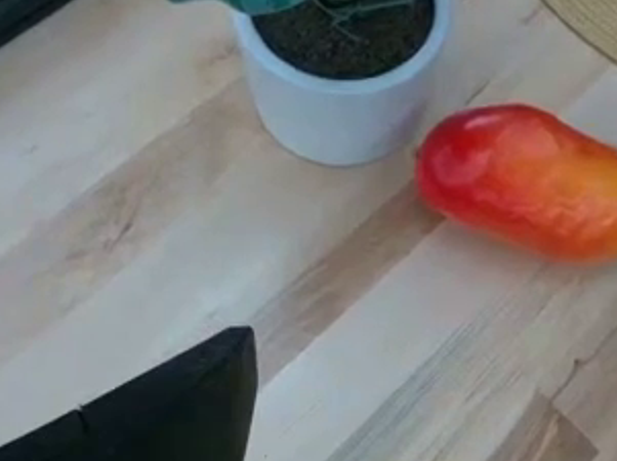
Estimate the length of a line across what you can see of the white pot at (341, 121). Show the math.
True span ≈ 8.4 cm
Edges: (253, 94), (432, 72)
Span in the image = √((432 − 253)² + (94 − 72)²) = 180 px
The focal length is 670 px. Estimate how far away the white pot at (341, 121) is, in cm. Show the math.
Distance = focal length × true span / span in the image = 670 × 8.4 / 180 = 31.3 cm
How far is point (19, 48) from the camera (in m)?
0.347
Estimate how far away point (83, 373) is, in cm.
30.2
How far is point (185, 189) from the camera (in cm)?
33.3
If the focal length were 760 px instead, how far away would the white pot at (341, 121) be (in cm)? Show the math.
Distance = focal length × true span / span in the image = 760 × 8.4 / 180 = 35.5 cm
